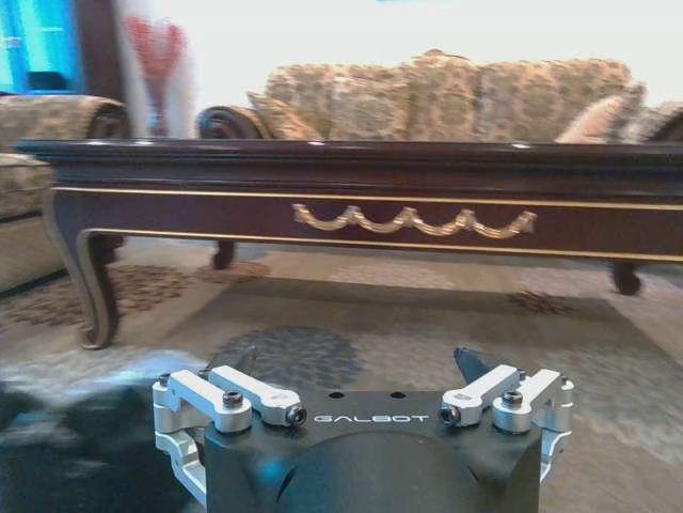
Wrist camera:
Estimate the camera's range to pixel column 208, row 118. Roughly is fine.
That's 204cm.
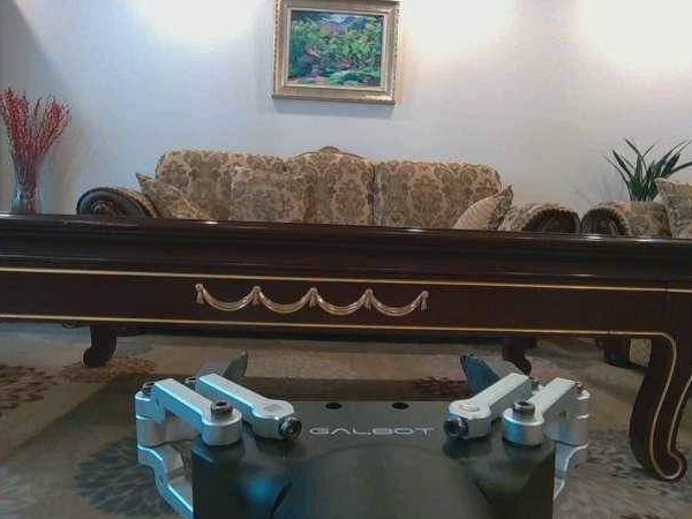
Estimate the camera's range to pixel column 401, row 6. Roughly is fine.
That's 291cm.
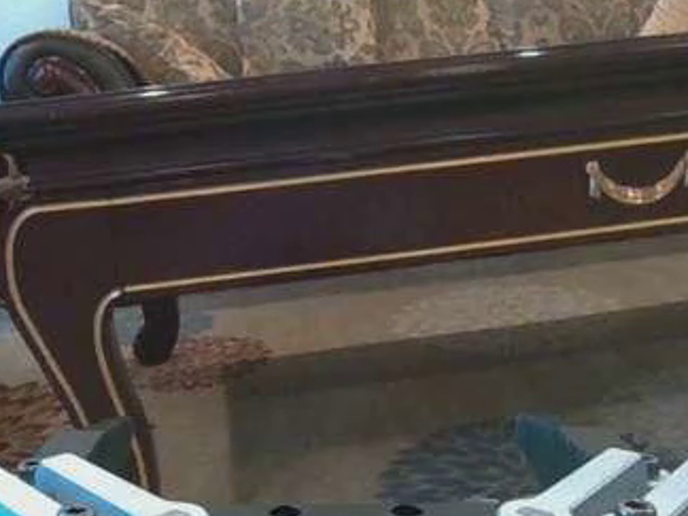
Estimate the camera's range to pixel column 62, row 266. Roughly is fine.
That's 83cm.
